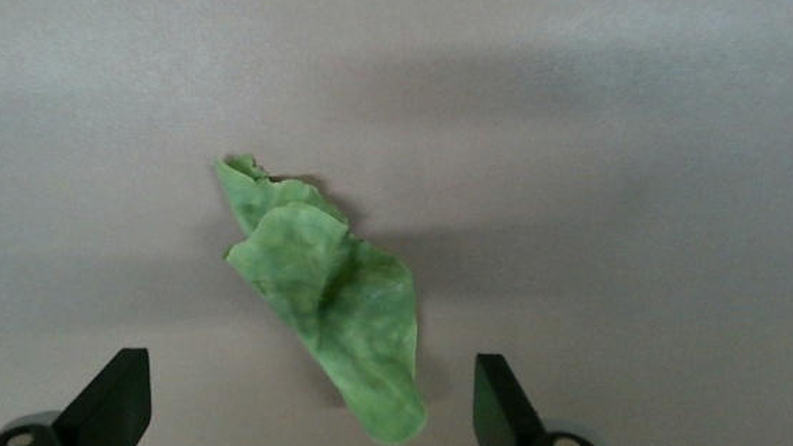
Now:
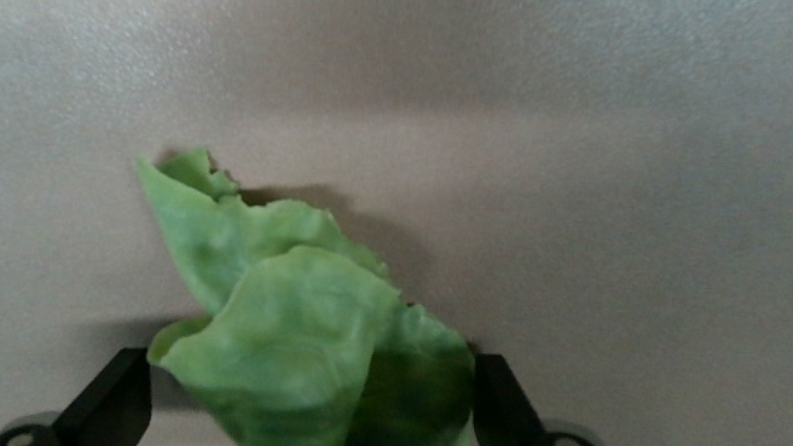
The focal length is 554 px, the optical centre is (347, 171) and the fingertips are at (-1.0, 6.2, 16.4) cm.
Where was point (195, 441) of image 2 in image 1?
[240, 320]
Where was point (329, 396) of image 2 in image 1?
[308, 274]
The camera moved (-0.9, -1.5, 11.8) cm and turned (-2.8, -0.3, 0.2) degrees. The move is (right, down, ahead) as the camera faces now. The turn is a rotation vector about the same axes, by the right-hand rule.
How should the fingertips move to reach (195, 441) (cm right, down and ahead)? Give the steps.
In image 1: (240, 320)
Lens distortion: small
Corrected for the turn = (240, 320) rotated by (2.8, 0.3, -0.2) degrees = (245, 292)
Parallax in y = 292 − 441 = -149 px
Pixels from centre = 292 − 171 = 121 px
Depth = (focal length × move down − pixels from centre × move ahead) / parallax = (554 × (-1.5) − 121 × 11.8) / (-149) = (-831 − 1427.8) / (-149) = -2258.8 / (-149) = 15.2 cm
Right of the camera = (x − centre x) × depth / focal length = (195 − 347) × 15.2 / 554 = -4.2 cm
Down from the camera = (y − centre y) × depth / focal length = (441 − 171) × 15.2 / 554 = 7.4 cm
From the fingertips = (right, down, depth) − fingertips = (-4.2, 7.4, 15.2) − (-1.0, 6.2, 16.4) = (-3.2, 1.2, -1.2) cm
If I closed now, would that point be between the fingertips? maybe
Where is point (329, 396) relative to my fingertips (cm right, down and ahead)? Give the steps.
In image 1: (308, 274)
Lens distortion: small
Corrected for the turn = (308, 274) rotated by (2.8, 0.3, -0.2) degrees = (312, 246)
Parallax in y = 246 − 396 = -150 px
Pixels from centre = 246 − 171 = 75 px
Depth = (focal length × move down − pixels from centre × move ahead) / parallax = (554 × (-1.5) − 75 × 11.8) / (-150) = (-831 − 885) / (-150) = -1716 / (-150) = 11.4 cm
Right of the camera = (x − centre x) × depth / focal length = (329 − 347) × 11.4 / 554 = -0.4 cm
Down from the camera = (y − centre y) × depth / focal length = (396 − 171) × 11.4 / 554 = 4.6 cm
From the fingertips = (right, down, depth) − fingertips = (-0.4, 4.6, 11.4) − (-1.0, 6.2, 16.4) = (0.6, -1.6, -5.0) cm
If I closed now, would that point be between the fingertips? no
